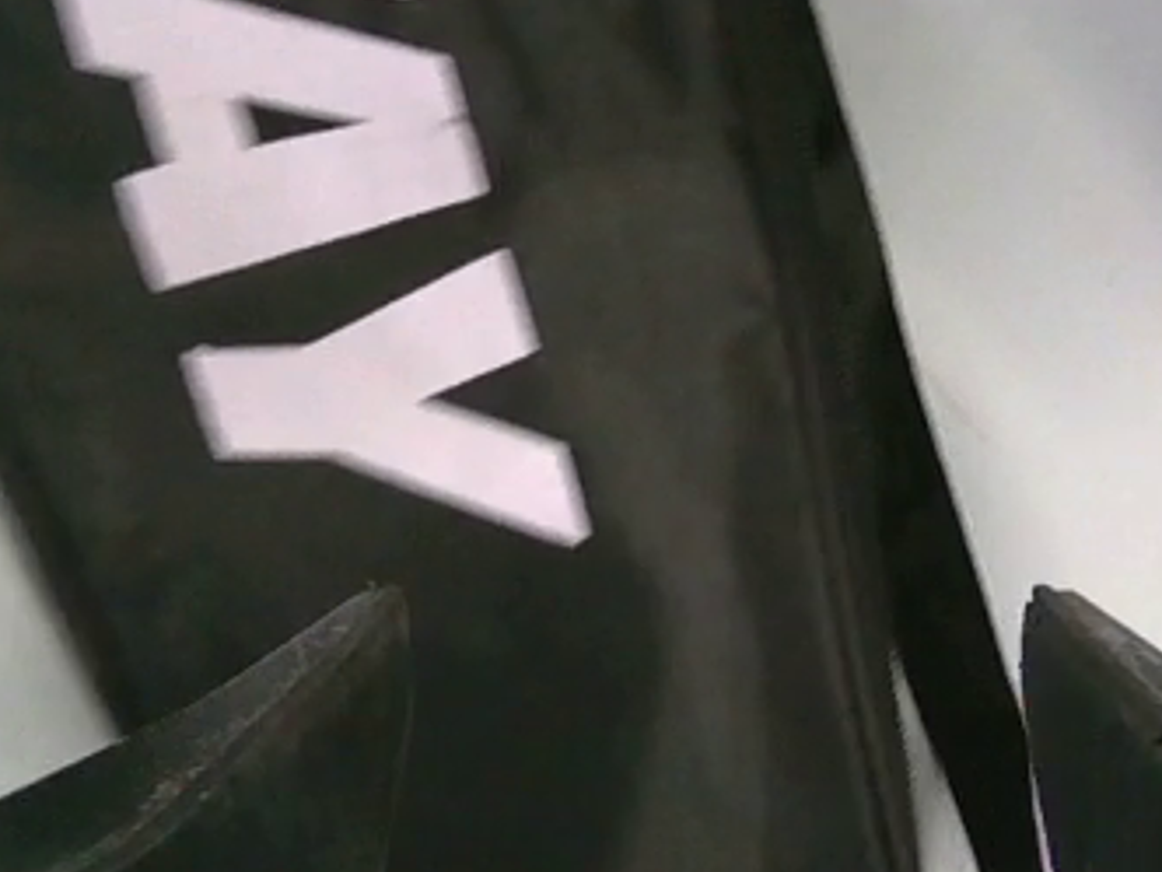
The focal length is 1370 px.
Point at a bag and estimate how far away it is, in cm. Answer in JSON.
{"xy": [292, 1], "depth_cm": 20.3}
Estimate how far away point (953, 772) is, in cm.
24.9
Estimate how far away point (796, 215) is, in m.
0.224
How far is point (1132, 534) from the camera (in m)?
0.261
